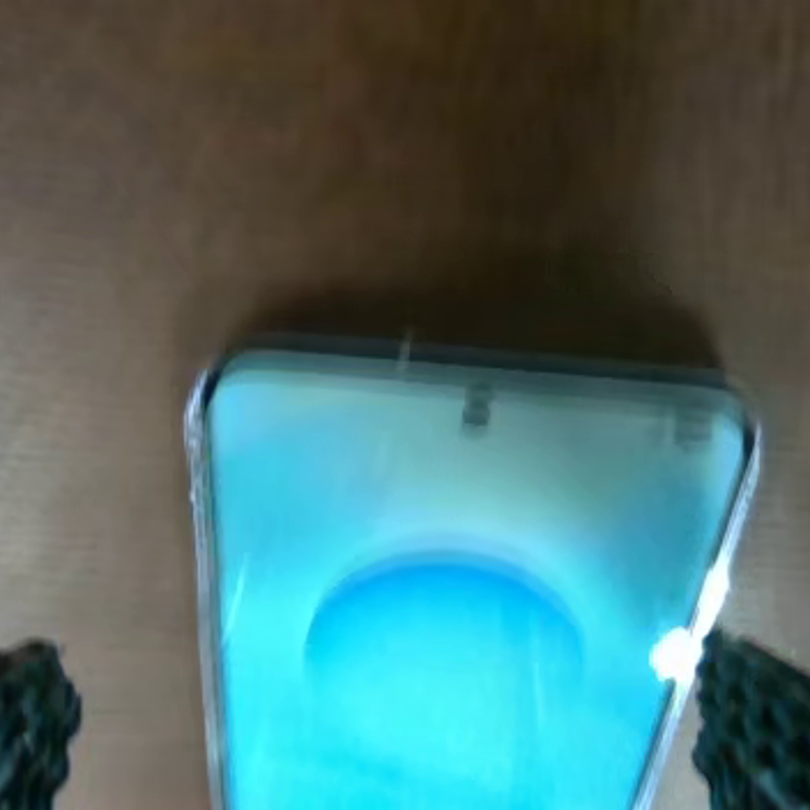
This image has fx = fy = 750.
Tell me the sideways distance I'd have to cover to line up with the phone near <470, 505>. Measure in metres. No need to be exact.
Right: 0.01 metres.
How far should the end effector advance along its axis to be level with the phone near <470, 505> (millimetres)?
Approximately 12 millimetres.
